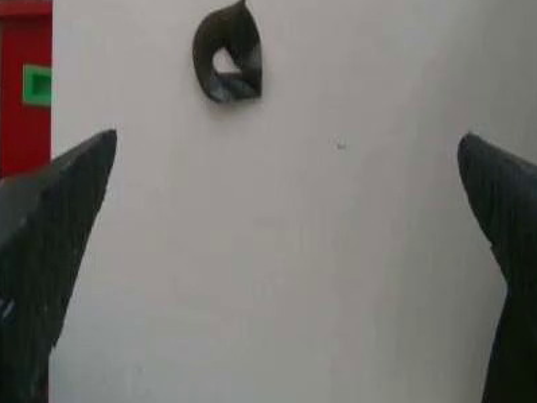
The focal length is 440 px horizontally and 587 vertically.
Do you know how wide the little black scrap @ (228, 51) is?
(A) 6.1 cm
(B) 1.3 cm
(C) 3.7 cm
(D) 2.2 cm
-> (A)
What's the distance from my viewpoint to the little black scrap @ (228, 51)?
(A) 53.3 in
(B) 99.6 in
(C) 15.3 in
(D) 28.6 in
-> (C)
